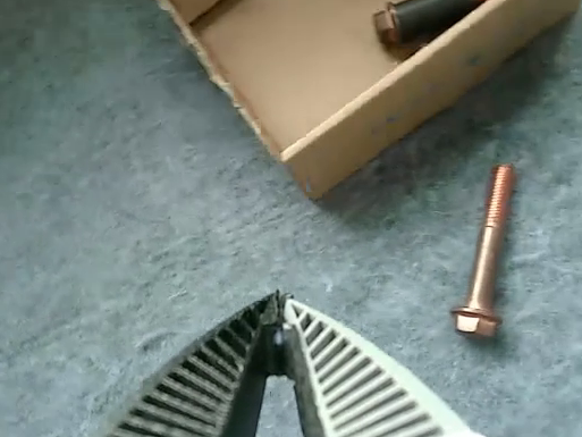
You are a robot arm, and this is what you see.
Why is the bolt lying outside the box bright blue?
It isn't blue; that bolt is a coppery colour.
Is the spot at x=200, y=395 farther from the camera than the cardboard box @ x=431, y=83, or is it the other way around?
cardboard box @ x=431, y=83
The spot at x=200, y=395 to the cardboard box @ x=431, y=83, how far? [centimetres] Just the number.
16.4
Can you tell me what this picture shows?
A ribbed two-fingered gripper points toward a copper-coloured flanged bolt and an open cardboard box holding a dark cylindrical item with a coppery end, all seen from above.
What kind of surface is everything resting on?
Everything rests on a mottled blue-grey surface.
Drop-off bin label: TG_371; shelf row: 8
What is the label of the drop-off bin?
The drop-off bin label is TG_371.
